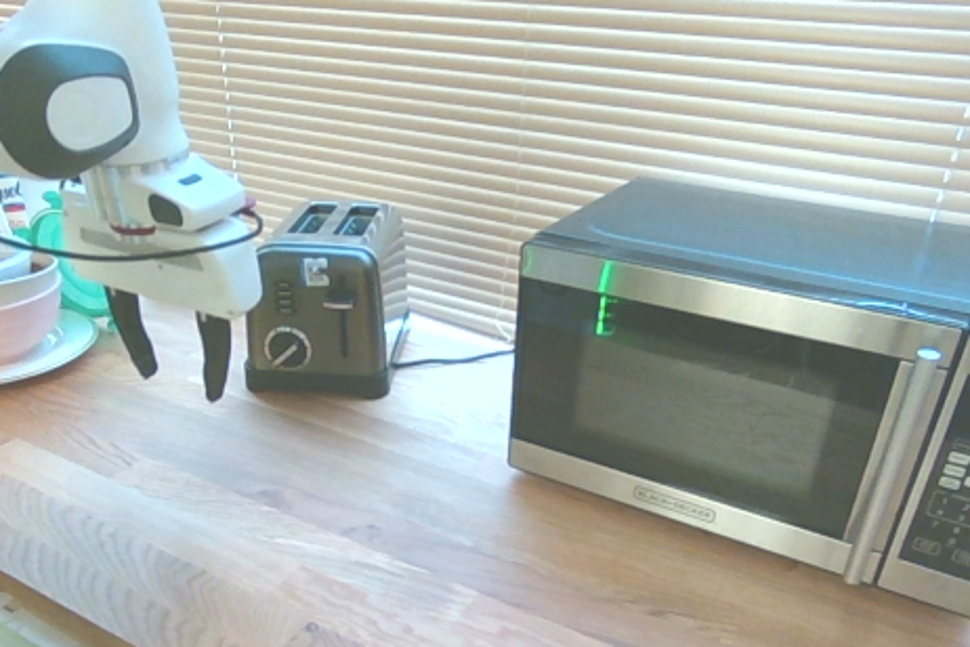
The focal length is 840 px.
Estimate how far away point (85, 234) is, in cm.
73.3
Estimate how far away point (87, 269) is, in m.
0.753
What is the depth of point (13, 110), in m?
0.528
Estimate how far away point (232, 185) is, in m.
0.664
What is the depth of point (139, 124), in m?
0.599
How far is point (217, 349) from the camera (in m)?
0.736
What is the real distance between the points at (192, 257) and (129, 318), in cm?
12.8
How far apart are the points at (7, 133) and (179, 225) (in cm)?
14.4
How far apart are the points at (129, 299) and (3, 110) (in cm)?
24.6
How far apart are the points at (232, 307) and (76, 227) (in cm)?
17.2
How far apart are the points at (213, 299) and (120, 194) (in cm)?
10.5
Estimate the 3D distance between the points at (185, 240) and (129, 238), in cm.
7.2
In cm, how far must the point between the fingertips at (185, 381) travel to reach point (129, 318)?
7.6
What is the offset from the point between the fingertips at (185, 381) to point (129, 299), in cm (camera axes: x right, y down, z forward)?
-4.1, -7.2, -3.5
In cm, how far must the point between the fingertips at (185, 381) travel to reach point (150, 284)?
10.8
